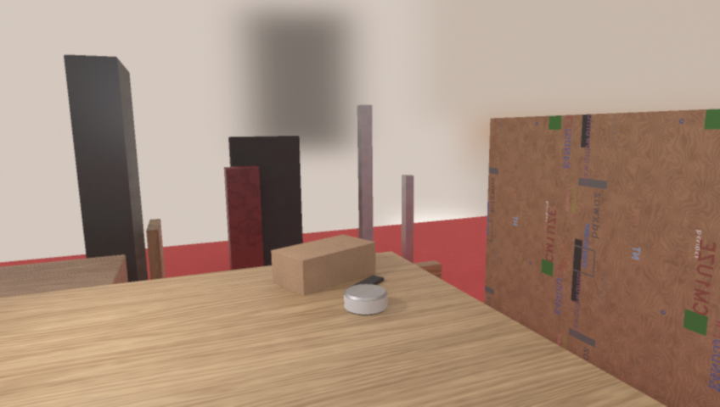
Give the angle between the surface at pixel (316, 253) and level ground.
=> Roughly 2°
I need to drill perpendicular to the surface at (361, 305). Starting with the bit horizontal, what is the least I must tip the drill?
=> Roughly 0°
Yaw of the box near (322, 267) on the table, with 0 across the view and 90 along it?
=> Roughly 44°
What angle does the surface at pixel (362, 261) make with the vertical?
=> Roughly 0°
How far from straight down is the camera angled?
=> Roughly 81°
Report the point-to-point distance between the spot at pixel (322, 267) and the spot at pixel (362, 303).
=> Roughly 17.3 cm
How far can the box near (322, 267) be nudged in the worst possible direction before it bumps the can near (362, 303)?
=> Roughly 9.8 cm
